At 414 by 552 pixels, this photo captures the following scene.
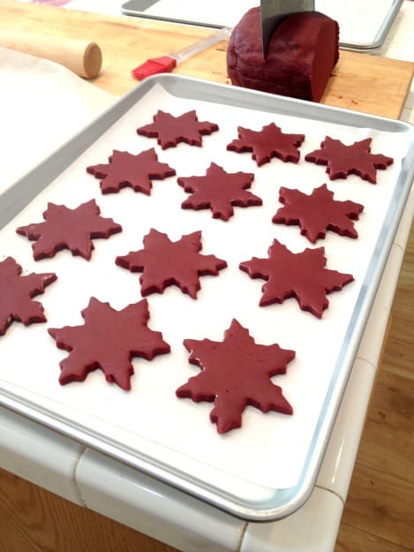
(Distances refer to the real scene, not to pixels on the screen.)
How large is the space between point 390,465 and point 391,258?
765 mm

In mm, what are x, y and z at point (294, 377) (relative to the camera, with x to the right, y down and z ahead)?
(91, 106, 580)

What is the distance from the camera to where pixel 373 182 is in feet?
2.78

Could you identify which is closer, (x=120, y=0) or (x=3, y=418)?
(x=3, y=418)

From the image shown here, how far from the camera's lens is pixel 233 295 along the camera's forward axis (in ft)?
2.23

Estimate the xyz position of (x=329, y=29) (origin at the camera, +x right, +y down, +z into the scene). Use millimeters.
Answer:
(224, -450, 1017)

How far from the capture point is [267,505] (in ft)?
1.45

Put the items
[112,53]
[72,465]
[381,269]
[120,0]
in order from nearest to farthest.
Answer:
[72,465], [381,269], [112,53], [120,0]

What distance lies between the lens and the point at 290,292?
26.3 inches

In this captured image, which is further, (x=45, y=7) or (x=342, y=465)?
(x=45, y=7)

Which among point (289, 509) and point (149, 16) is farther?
point (149, 16)

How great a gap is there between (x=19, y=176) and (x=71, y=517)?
520 mm

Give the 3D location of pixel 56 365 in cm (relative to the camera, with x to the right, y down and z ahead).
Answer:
(-16, 9, 58)

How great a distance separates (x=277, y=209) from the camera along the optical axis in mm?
804

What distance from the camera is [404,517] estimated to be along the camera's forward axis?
122 cm

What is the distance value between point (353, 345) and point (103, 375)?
10.1 inches

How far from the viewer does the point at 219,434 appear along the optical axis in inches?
20.6

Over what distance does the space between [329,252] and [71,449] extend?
0.41 meters

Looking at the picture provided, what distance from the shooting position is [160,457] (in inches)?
19.2

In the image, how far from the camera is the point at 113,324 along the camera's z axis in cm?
62

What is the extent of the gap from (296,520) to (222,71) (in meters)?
0.91

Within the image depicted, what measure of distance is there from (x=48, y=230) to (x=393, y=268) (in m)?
0.45

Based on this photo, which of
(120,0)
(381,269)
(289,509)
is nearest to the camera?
(289,509)
